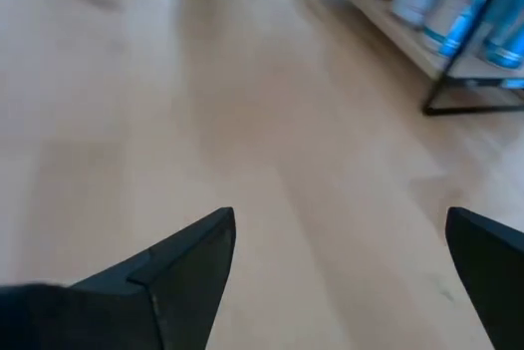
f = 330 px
sideways move to the can at (448, 21) - right 119 mm
Up/down to aim the fingers at the can at (448, 21) (camera frame) - up
fingertip plane to the can at (448, 21) - 237 mm
